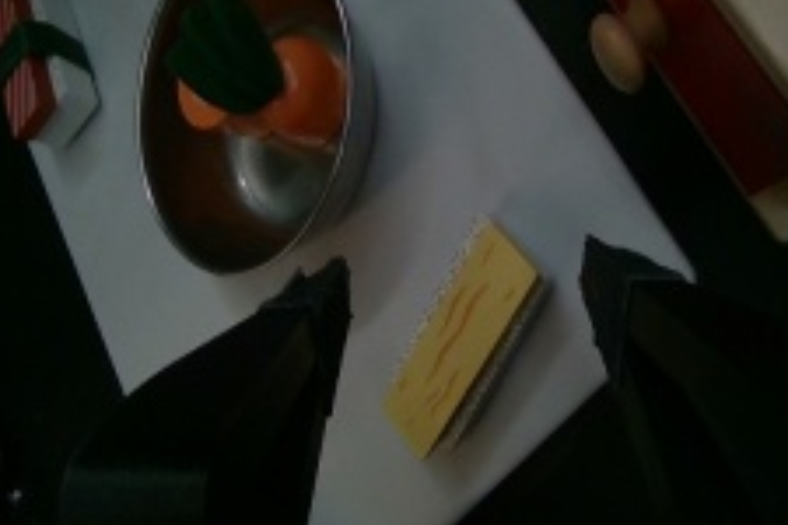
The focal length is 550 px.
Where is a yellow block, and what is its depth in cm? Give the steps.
Location: (471, 334)
Endpoints: (425, 322), (492, 360)
Size in pixels = sqrt((492 - 425)^2 + (360 - 322)^2) = 77 px
Real size ≈ 3.0 cm
Depth = focal length * real size / size in pixels = 550 * 3.0 / 77 = 21.4 cm
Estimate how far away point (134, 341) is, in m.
0.311
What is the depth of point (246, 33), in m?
0.223
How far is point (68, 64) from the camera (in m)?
0.333
